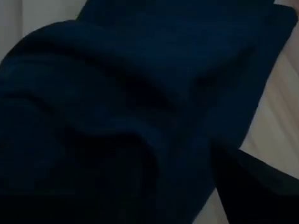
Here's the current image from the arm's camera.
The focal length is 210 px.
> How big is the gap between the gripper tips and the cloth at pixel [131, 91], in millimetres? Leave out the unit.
44
